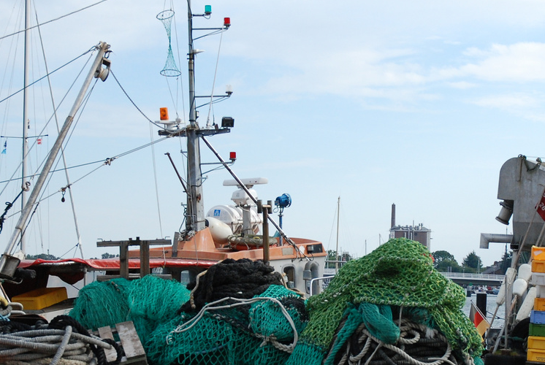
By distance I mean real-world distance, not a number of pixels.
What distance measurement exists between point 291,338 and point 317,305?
398mm

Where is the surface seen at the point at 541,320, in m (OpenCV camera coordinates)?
(4.65, 2.39, 16.50)

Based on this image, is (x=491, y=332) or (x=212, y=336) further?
(x=491, y=332)

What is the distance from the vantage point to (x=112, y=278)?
994 centimetres

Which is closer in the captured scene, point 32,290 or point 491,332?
point 32,290

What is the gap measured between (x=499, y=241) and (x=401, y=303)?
1473 cm

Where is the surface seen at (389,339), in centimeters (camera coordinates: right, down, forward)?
(103, 139, 849)

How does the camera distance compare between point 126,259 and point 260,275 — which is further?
point 126,259

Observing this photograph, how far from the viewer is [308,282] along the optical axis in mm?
24758

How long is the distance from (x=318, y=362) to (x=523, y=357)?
9636 mm

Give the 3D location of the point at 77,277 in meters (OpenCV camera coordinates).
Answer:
(-2.88, 1.41, 14.40)

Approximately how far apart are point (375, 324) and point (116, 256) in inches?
595

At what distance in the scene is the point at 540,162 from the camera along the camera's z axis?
22.0 m

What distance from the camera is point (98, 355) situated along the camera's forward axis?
25.0 feet

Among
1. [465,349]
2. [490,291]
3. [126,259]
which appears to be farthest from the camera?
[490,291]

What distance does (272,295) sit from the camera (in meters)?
9.58

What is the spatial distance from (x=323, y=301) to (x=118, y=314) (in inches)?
83.4

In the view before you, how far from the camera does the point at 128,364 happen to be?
359 inches

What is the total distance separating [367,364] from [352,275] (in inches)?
33.3

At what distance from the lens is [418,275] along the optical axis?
8.83m

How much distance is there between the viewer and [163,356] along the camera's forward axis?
960cm

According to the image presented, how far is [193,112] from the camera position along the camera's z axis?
28661 millimetres

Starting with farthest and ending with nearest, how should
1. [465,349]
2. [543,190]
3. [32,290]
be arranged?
[543,190], [32,290], [465,349]
